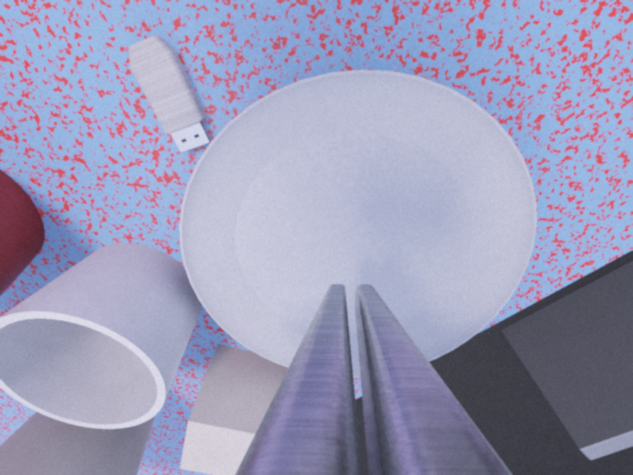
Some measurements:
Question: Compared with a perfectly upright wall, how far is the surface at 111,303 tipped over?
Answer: 4°

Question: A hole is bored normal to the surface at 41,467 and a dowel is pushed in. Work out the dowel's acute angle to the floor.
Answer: 8°

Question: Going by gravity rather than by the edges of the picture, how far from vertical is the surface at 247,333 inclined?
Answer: 55°

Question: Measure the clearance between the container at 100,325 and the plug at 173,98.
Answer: 0.059 m

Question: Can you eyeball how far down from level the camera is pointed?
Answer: 61°

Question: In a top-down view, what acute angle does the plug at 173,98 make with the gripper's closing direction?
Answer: 72°

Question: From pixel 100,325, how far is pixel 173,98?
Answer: 0.092 m

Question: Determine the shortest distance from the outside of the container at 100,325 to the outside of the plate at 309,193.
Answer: 0.007 m

